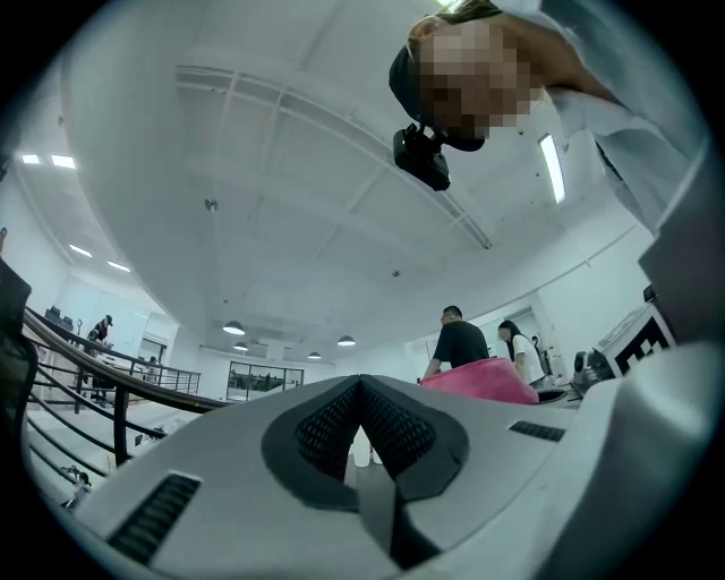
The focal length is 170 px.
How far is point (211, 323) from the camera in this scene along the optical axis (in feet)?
16.954

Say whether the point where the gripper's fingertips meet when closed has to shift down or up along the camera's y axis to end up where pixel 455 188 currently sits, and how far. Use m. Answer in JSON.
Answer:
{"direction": "up", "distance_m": 1.551}

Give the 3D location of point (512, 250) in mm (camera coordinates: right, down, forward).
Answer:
(3051, -797, 2798)

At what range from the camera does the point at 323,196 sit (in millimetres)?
2428

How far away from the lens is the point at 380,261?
3774 millimetres

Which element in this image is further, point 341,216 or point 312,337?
point 312,337

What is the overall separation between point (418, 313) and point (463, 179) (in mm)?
3221

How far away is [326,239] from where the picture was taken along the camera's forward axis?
10.407 feet

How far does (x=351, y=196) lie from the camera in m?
2.469

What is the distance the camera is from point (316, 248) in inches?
132.29

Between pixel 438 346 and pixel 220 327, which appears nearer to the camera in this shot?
pixel 438 346

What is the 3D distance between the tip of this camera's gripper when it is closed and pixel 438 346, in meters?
1.425

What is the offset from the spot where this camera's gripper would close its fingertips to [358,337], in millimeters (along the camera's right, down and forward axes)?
(-186, 1680, 6003)

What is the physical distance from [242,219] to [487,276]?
16.115 ft

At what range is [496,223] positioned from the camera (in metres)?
2.750

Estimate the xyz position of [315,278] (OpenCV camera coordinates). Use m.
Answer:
(-1.192, -0.290, 4.153)

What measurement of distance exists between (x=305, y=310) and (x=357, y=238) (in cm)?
338.3

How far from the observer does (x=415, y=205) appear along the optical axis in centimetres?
263.0

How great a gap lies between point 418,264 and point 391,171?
2.307 m

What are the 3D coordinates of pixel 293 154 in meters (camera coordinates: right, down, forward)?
(-0.916, -1.788, 1.816)

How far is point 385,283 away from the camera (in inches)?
178.17

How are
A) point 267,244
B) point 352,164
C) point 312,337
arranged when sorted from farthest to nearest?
1. point 312,337
2. point 267,244
3. point 352,164

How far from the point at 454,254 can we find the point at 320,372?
6781 mm

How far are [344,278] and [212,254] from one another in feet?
10.430

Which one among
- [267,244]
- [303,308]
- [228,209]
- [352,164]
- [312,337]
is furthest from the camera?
[312,337]

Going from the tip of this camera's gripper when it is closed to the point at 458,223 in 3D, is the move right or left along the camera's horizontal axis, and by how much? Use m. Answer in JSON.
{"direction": "right", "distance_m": 1.658}
